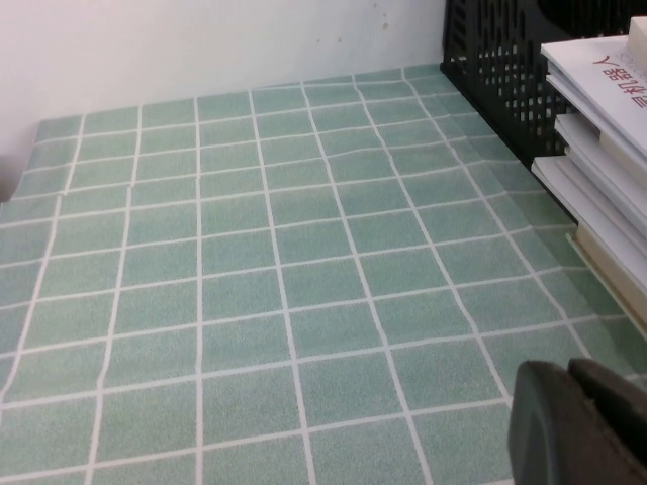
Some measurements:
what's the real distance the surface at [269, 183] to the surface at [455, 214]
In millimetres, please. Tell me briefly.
The distance is about 138 mm.

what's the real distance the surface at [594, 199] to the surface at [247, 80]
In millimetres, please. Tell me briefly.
The distance is about 358 mm.

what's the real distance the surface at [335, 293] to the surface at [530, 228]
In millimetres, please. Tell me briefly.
The distance is about 137 mm.

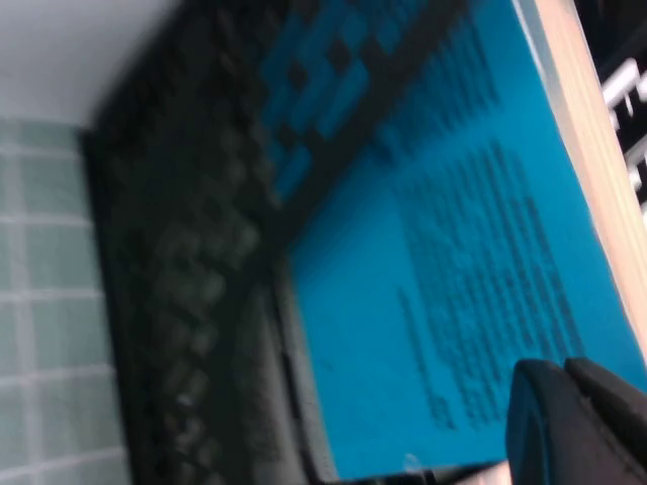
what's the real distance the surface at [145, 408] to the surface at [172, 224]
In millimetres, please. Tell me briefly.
The distance is about 90 mm.

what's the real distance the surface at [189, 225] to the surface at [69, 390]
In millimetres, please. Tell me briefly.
The distance is about 116 mm.

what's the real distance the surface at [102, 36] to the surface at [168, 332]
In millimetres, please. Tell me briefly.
The distance is about 150 mm.

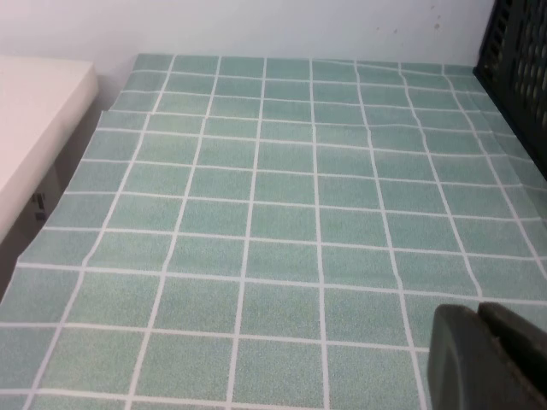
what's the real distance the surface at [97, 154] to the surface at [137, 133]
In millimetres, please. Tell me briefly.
The distance is about 42 mm.

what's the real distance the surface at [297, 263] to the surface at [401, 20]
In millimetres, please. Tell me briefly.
The distance is about 340 mm.

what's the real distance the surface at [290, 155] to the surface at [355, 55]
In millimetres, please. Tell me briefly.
The distance is about 205 mm.

